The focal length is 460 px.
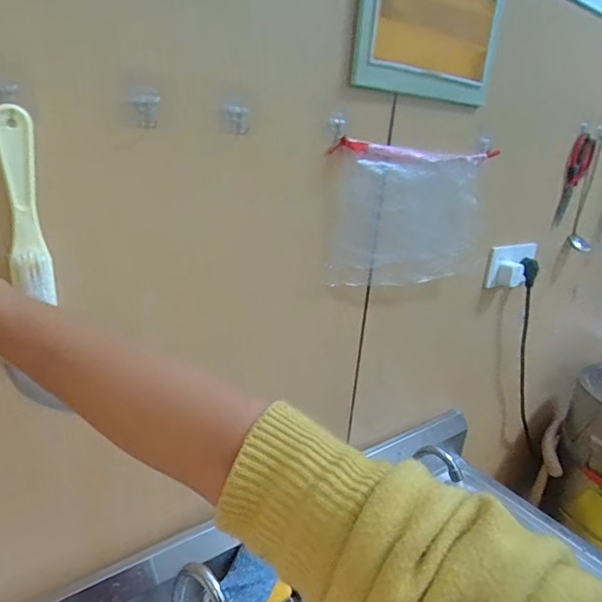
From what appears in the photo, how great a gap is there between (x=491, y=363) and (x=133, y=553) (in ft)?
2.973

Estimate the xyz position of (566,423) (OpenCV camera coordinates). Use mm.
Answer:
(724, 333, 1254)

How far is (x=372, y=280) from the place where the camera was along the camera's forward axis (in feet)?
2.533

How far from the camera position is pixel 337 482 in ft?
0.762

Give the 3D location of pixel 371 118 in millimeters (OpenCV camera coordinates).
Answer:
(102, -263, 663)

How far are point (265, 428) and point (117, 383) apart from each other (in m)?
0.092

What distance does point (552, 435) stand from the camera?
51.01 inches

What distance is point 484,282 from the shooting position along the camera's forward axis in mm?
985

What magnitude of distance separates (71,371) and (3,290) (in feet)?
0.251

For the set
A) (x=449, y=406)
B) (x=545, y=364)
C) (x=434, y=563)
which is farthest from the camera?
(x=545, y=364)

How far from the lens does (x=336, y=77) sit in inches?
24.18

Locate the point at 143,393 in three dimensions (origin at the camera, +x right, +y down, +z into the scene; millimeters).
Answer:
(-91, 54, 267)

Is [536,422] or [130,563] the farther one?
[536,422]

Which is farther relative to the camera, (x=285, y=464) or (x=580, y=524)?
(x=580, y=524)

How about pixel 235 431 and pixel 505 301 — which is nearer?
pixel 235 431

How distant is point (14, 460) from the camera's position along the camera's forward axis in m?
0.574

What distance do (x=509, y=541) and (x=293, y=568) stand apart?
0.102 meters

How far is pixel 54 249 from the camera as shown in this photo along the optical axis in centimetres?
59.5

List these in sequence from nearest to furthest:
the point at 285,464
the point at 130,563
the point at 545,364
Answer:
the point at 285,464 → the point at 130,563 → the point at 545,364

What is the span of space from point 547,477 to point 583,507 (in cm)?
11.0

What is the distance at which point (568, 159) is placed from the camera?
1.047m

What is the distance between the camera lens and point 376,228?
2.425 feet

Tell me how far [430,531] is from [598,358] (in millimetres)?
1378
